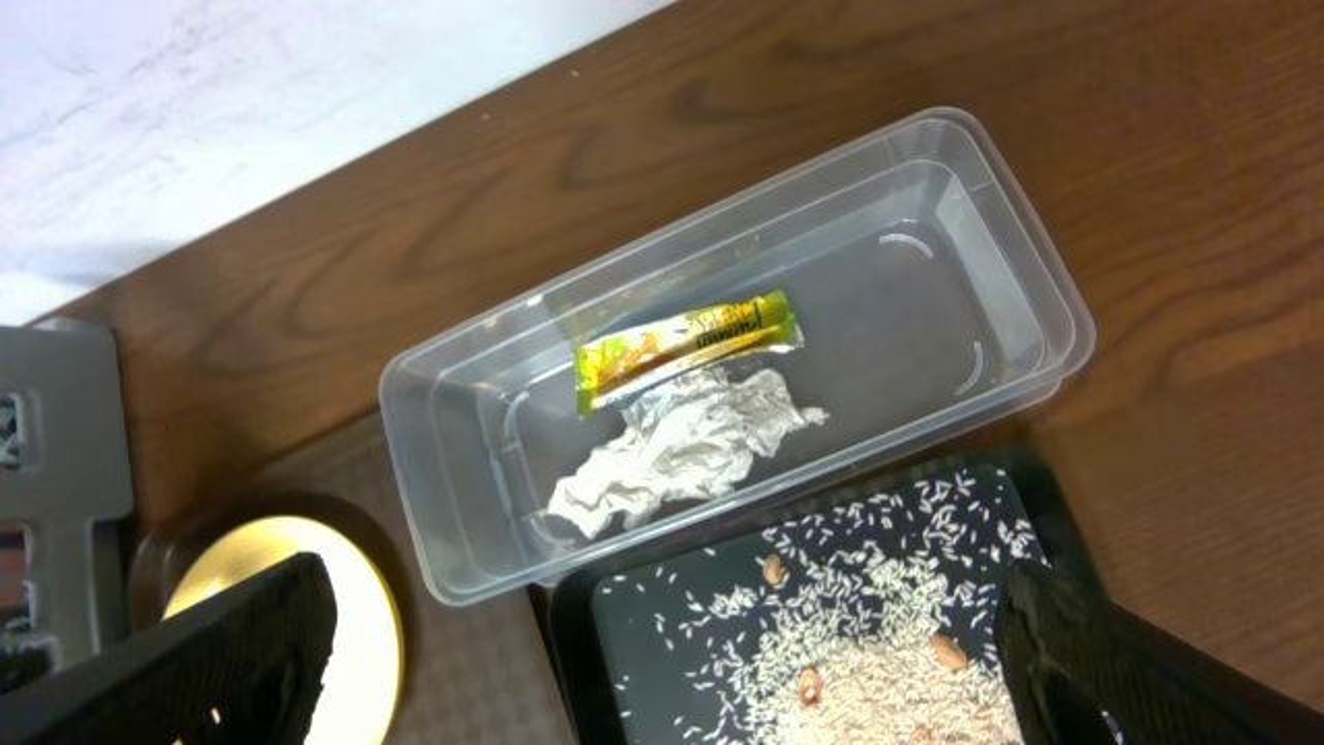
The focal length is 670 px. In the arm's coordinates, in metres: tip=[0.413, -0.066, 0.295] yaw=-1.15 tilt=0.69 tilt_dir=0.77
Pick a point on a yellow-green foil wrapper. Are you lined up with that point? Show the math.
Yellow-green foil wrapper: at (642, 354)
Spot straight below the gripper: (805, 540)
Offset right in the image ≈ -0.087 m
Offset up in the image ≈ 0.106 m
Image right, in the arm's axes = (cos(yaw), sin(yaw)) = (cos(-1.15), sin(-1.15)) = (0.408, -0.913)
Image up, in the arm's axes = (-sin(yaw), cos(yaw)) = (0.913, 0.408)
Move = offset right × image right + offset up × image up = -0.087 × (0.408, -0.913) + 0.106 × (0.913, 0.408) = (0.061, 0.123) m
New position = tip + move = (0.413, -0.066) + (0.061, 0.123) = (0.474, 0.057) m
Distance to move = √(0.061² + 0.123²) = 0.137 m
Lined up (within 0.02 m)? 0.137 ≥ 0.02, so no
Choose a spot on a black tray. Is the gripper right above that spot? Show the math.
Black tray: at (1014, 472)
Spot straight below the gripper: (805, 540)
Offset right in the image ≈ 0.111 m
Offset up in the image ≈ 0.037 m
Image right, in the arm's axes = (cos(yaw), sin(yaw)) = (cos(-1.15), sin(-1.15)) = (0.408, -0.913)
Image up, in the arm's axes = (-sin(yaw), cos(yaw)) = (0.913, 0.408)
Move = offset right × image right + offset up × image up = 0.111 × (0.408, -0.913) + 0.037 × (0.913, 0.408) = (0.079, -0.086) m
New position = tip + move = (0.413, -0.066) + (0.079, -0.086) = (0.492, -0.152) m
Distance to move = √(0.079² + (-0.086)²) = 0.117 m
Lined up (within 0.02 m)? 0.117 ≥ 0.02, so no
